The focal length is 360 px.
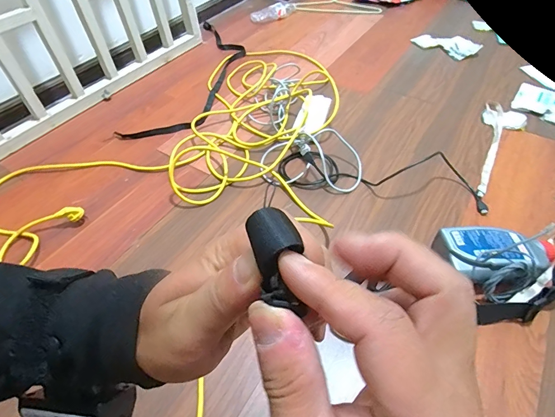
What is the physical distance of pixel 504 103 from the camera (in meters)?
1.067

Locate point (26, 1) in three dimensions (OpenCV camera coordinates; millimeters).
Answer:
(-603, -495, 854)

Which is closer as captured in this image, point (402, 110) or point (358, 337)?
point (358, 337)

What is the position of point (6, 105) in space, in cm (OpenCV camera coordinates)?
(-73.5, -28.0, 96.5)

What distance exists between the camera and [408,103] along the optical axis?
3.538 feet

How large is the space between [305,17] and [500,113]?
851 millimetres

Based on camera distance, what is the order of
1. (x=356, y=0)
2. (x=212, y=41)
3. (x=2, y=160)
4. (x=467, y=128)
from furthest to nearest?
1. (x=356, y=0)
2. (x=212, y=41)
3. (x=467, y=128)
4. (x=2, y=160)

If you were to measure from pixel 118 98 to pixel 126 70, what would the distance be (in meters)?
0.116

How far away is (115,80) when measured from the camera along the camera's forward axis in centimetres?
110.2

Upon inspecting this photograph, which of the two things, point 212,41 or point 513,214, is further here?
point 212,41

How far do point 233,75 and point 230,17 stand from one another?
0.484 m

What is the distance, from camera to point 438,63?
123.2 centimetres

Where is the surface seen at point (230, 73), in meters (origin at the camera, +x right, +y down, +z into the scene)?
(-0.158, -0.450, 1.190)

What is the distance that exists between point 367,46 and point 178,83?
0.694 m

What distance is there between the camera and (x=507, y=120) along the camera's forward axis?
39.79 inches

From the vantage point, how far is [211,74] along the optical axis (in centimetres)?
118.6

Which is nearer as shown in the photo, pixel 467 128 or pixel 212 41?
pixel 467 128

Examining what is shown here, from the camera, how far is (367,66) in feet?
4.009

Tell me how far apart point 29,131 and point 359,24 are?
1238 mm

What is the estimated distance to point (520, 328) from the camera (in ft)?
2.030

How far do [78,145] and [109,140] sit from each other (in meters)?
0.079

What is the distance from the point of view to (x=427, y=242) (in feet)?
2.467

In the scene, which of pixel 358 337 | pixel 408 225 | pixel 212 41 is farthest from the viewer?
pixel 212 41
